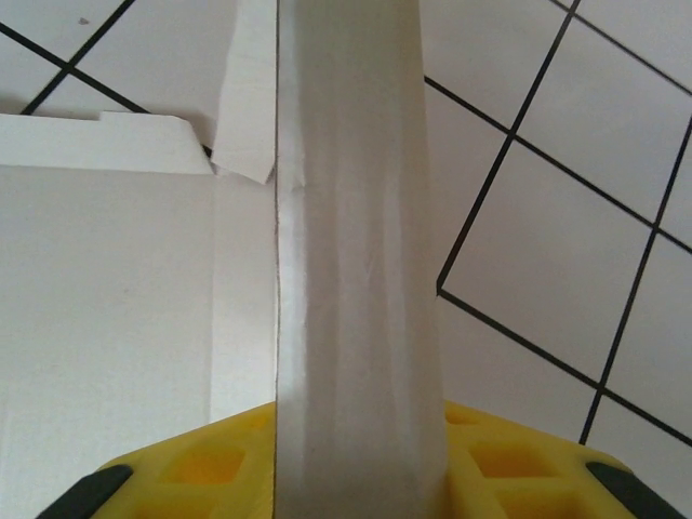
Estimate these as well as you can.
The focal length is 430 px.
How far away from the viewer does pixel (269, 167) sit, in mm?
Pixel (269, 167) sits about 203 millimeters away.
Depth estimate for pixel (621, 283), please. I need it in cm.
It's roughly 23.0 centimeters from the lens.
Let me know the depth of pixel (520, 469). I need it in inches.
Close to 2.7 inches.
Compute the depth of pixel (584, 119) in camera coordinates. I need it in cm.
Around 24.7 centimeters.
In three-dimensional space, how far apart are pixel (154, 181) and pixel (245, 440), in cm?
About 15.4 centimeters apart.
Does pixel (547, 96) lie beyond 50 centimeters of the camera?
no
